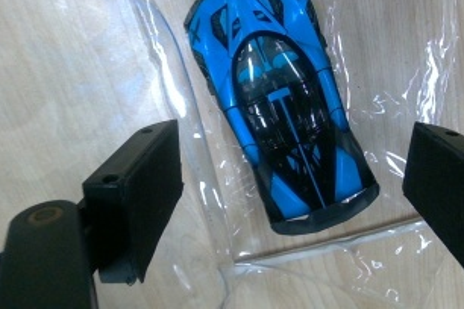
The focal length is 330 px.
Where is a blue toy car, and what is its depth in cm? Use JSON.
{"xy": [257, 43], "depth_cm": 16.9}
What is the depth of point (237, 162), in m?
0.22
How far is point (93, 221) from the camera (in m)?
0.07
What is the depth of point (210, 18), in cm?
16.7
